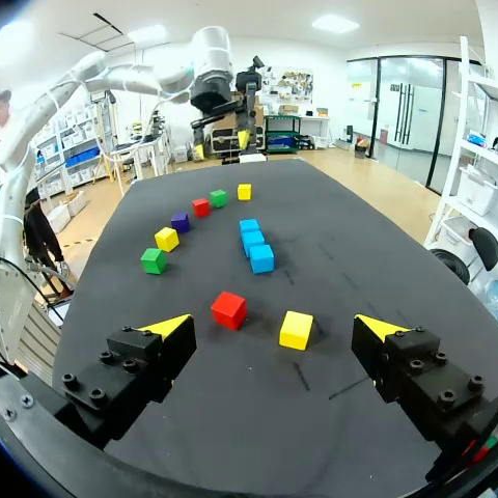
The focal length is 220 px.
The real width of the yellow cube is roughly 3 cm.
